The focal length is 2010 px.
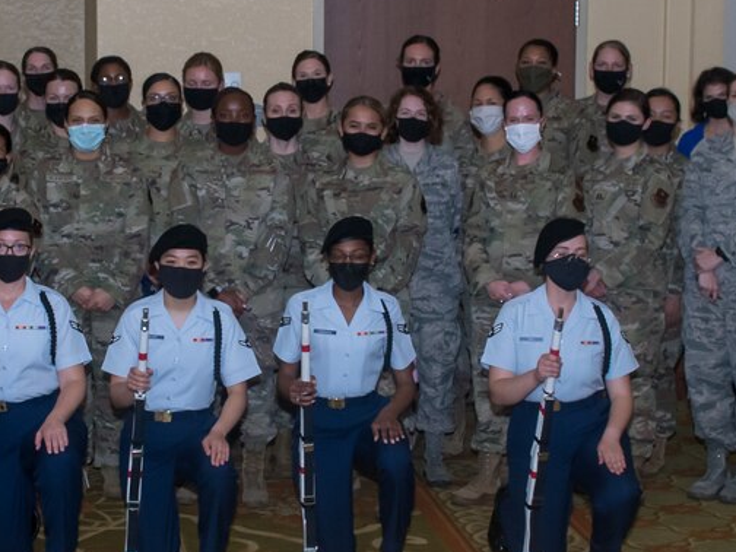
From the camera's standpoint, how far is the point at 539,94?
33.6ft

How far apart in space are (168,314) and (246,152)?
161 cm

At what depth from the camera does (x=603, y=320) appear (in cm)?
724

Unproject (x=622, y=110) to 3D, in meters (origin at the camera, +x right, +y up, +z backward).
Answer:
(1.04, 0.69, -8.64)

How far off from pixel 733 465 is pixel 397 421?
2.87 meters

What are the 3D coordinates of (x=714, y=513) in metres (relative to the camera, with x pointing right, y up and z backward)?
(1.39, -0.97, -8.50)

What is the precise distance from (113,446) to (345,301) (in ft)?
6.10

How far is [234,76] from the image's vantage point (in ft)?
37.3

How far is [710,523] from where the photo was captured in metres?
8.32

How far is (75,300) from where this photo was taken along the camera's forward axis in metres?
8.09

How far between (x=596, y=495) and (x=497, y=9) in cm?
491

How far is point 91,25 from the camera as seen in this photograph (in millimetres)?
11425

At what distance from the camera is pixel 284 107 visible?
8.41m

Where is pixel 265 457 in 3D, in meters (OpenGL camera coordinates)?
(-0.44, -0.78, -8.61)

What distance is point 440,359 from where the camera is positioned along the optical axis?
8.92 metres

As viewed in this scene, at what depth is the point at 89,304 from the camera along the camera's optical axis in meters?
7.98

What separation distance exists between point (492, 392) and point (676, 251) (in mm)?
2052
